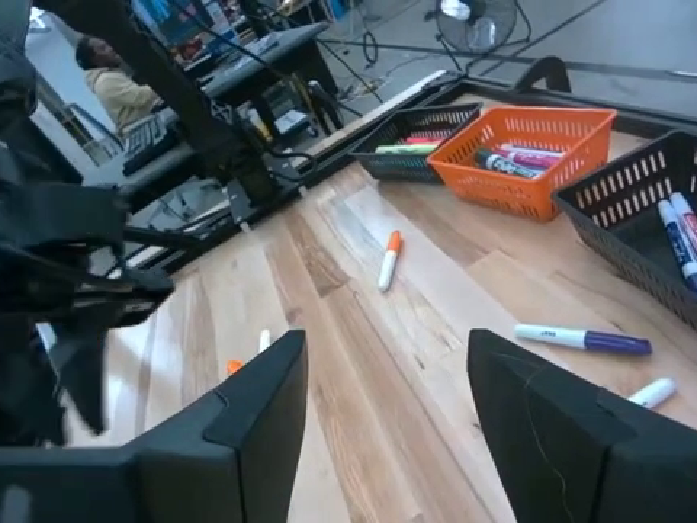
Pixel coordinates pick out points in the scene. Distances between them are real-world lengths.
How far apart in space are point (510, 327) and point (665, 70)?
2.532 m

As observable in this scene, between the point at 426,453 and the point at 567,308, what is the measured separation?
14.8cm

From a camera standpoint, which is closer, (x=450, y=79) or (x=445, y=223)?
(x=445, y=223)

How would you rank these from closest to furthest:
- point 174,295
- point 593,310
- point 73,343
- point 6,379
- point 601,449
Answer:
point 601,449 → point 6,379 → point 73,343 → point 593,310 → point 174,295

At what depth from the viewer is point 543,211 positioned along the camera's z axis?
420mm

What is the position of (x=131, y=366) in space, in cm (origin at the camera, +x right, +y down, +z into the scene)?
(-26.9, 13.1, 57.8)

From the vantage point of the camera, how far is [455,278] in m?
0.430

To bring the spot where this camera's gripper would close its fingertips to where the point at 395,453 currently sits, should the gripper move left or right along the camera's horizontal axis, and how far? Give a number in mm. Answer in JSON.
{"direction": "right", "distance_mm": 23}

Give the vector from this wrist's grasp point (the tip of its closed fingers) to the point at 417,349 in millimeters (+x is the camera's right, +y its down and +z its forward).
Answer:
(47, 53, 275)

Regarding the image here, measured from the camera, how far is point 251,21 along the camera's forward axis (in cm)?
148.1

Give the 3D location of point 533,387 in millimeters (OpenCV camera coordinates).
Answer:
(30, 20, 76)

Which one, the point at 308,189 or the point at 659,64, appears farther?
the point at 659,64

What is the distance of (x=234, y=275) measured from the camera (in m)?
0.641

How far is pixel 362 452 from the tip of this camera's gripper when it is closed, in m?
0.252

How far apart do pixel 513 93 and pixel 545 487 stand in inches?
25.83

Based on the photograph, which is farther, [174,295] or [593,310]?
[174,295]

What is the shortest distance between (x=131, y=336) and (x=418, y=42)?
421.9 cm

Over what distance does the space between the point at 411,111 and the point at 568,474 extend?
646 millimetres

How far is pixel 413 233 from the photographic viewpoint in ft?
1.703

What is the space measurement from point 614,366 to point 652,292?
62mm

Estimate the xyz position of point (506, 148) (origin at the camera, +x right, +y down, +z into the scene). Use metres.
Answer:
(0.176, -0.125, 0.526)

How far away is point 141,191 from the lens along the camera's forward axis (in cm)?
107.4

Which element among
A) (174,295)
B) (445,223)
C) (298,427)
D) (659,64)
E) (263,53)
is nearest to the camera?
(298,427)

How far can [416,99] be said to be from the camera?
0.798 meters

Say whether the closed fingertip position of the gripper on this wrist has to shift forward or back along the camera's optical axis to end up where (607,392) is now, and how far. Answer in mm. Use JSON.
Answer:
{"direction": "back", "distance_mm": 36}

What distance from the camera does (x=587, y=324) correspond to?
12.92 inches

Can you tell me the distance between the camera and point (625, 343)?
0.971ft
